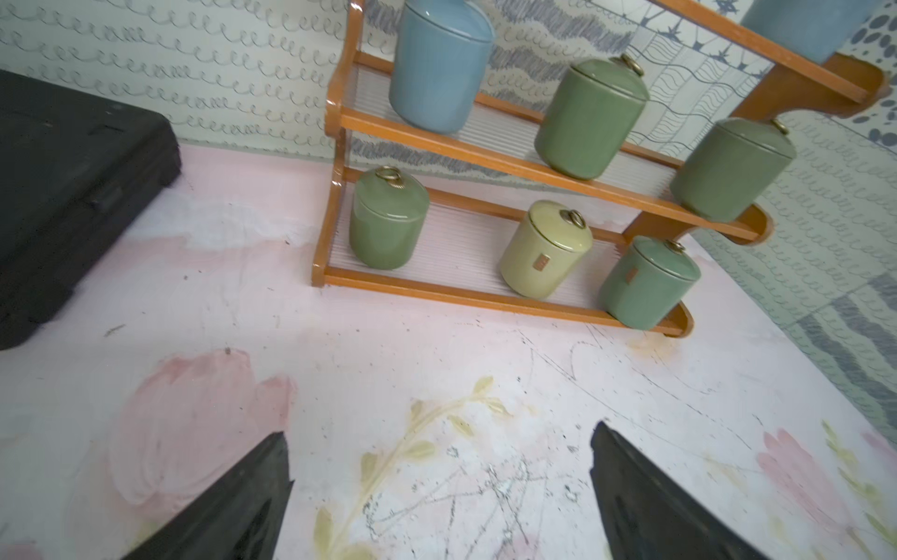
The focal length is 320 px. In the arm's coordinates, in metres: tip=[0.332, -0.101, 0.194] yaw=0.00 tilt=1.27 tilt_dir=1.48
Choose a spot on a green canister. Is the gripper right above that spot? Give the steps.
Green canister: pixel (390, 203)
Going straight down, the gripper lands at: (370, 541)
Offset right in the image ~ -0.028 m, after correcting for the viewing angle (in raw pixels, the point is right of the landing spot)
Offset up in the image ~ 0.221 m
Image right, in the arm's axes = (cos(yaw), sin(yaw)) = (cos(0.00), sin(0.00)) = (1.000, 0.000)
Image up, in the arm's axes = (-sin(yaw), cos(yaw)) = (0.000, 1.000)
Move = offset right * image right + offset up * image up = -0.028 * (1.000, 0.000) + 0.221 * (0.000, 1.000) = (-0.028, 0.221) m
Target = tip + move = (0.332, -0.101) + (-0.028, 0.221) = (0.304, 0.120) m
Distance to move = sqrt((-0.028)**2 + 0.221**2) = 0.223 m
Lined up (within 0.02 m)? 0.223 >= 0.02, so no
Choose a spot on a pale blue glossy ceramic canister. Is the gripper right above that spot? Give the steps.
Pale blue glossy ceramic canister: pixel (446, 33)
Going straight down, the gripper lands at: (370, 541)
Offset right in the image ~ -0.012 m, after correcting for the viewing angle (in raw pixels, the point is right of the landing spot)
Offset up in the image ~ 0.234 m
Image right, in the arm's axes = (cos(yaw), sin(yaw)) = (cos(0.00), sin(0.00)) = (1.000, 0.000)
Image up, in the arm's axes = (-sin(yaw), cos(yaw)) = (0.000, 1.000)
Move = offset right * image right + offset up * image up = -0.012 * (1.000, 0.000) + 0.234 * (0.000, 1.000) = (-0.012, 0.234) m
Target = tip + move = (0.332, -0.101) + (-0.012, 0.234) = (0.320, 0.133) m
Distance to move = sqrt((-0.012)**2 + 0.234**2) = 0.234 m
Lined up (within 0.02 m)? 0.234 >= 0.02, so no
